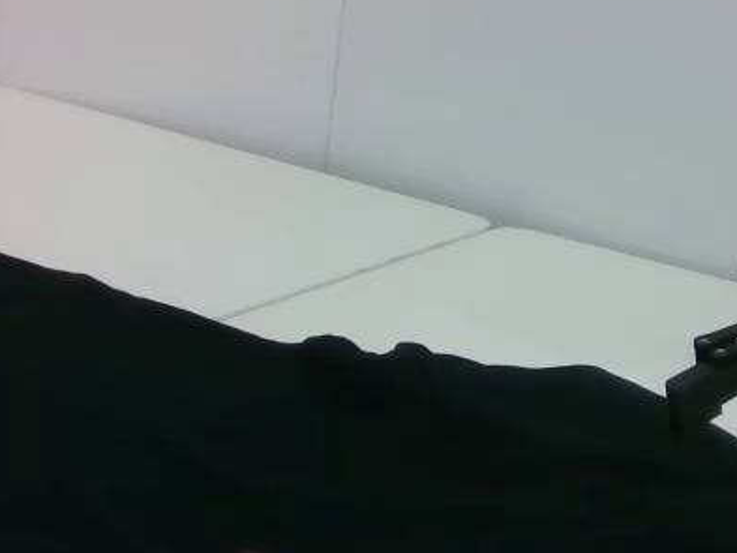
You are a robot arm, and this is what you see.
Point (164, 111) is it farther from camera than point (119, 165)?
Yes
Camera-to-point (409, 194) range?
About 964 millimeters
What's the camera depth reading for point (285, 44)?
About 988 millimeters
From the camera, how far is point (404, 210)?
About 898 millimeters
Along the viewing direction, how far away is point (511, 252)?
About 829 millimeters
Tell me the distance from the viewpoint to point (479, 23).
About 904 millimeters
